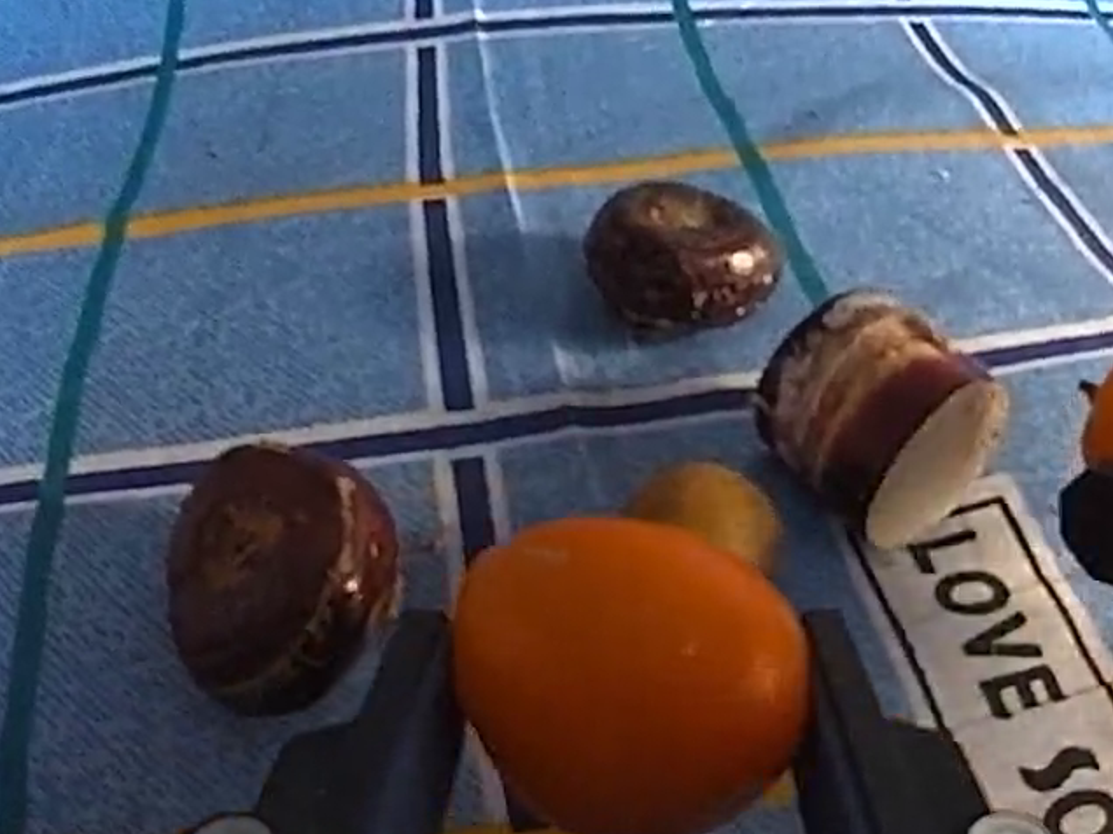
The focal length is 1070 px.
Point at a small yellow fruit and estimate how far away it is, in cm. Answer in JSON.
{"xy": [695, 497], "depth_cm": 15.3}
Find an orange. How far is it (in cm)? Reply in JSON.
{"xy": [627, 661], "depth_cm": 10.0}
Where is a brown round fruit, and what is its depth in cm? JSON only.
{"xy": [286, 544], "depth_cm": 14.1}
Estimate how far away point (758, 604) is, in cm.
10.7
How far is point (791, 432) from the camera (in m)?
0.172
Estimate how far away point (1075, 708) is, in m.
0.150
